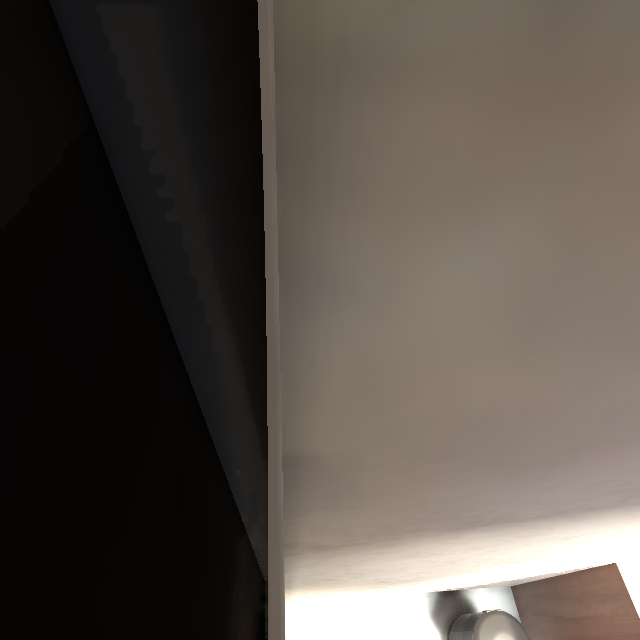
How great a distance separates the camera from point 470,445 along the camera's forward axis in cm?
40.3

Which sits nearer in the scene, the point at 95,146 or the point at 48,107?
the point at 48,107

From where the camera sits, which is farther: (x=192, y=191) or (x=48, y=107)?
(x=192, y=191)

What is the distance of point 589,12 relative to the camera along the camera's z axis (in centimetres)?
11.8

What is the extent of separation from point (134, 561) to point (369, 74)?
1.038 ft

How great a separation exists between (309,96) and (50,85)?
135 millimetres

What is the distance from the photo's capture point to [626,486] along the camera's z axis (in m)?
0.582

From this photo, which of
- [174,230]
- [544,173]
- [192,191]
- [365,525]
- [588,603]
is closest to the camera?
[544,173]

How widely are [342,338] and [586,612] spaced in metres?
2.073

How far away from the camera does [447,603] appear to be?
2.131 m

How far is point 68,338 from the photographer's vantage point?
0.200 m

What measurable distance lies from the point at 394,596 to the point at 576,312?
237.3cm

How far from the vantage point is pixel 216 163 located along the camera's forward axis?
0.845 feet

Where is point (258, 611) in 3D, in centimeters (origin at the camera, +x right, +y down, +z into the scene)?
(-23.1, 109.6, 158.2)

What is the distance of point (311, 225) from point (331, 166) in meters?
0.028

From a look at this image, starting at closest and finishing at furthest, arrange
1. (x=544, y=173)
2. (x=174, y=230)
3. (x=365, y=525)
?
(x=544, y=173) < (x=174, y=230) < (x=365, y=525)

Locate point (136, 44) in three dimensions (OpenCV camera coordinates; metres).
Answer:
(-0.089, -0.133, 0.204)

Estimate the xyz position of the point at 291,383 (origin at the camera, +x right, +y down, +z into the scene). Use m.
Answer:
(-0.019, 0.042, 0.280)

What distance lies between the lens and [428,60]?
0.412 ft

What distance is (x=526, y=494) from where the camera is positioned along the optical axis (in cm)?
58.0

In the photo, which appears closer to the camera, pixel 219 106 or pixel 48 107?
pixel 48 107

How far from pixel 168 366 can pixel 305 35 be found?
31.5cm

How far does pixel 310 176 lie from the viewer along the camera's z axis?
0.154 metres
